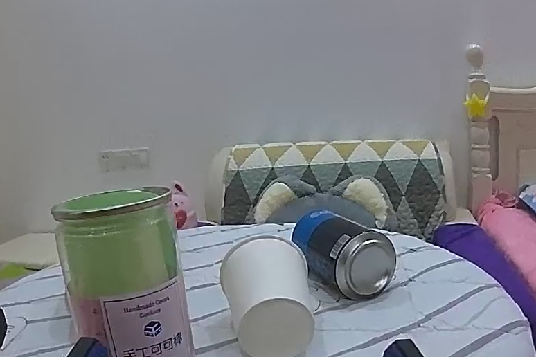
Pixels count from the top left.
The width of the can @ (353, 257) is 6.0 centimeters.
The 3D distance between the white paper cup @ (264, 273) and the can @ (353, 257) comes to 9.8 centimeters.
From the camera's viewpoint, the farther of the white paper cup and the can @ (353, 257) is the can.
